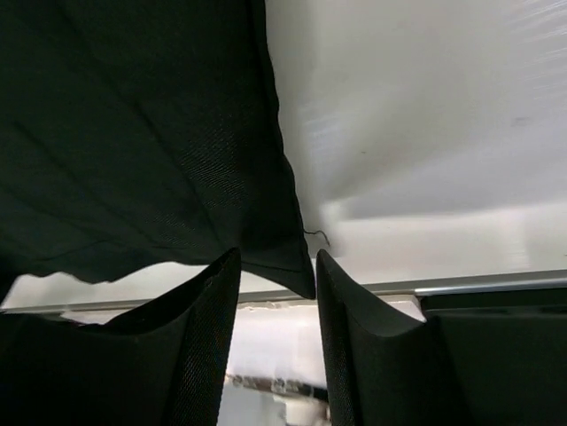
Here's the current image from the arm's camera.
[request] Estimate the distance between the camera and the point at (261, 214).
[reply] Approximately 15.3 centimetres.
[request] How far is the point at (72, 260) from me, looking through this camera?
[reply] The camera is 22.0 centimetres from the point at (72, 260).
[request] From the camera, how far is the point at (387, 258)?
[reply] The depth is 20.2 centimetres.
[request] Depth estimate for the point at (84, 312), please.
[reply] 39.9 centimetres.
[request] Looking at this photo, what's the depth of the point at (251, 65)?
[reply] About 9.4 centimetres.
[request] Tell me the distance between the camera and the point at (304, 287).
[reply] It's about 20.6 centimetres away.
[request] distance the point at (261, 214) and the point at (387, 258)
[reply] Around 8.8 centimetres, point to point.
[request] Find the distance between the point at (524, 200) and the camera.
[reply] The point at (524, 200) sits about 14.1 centimetres away.
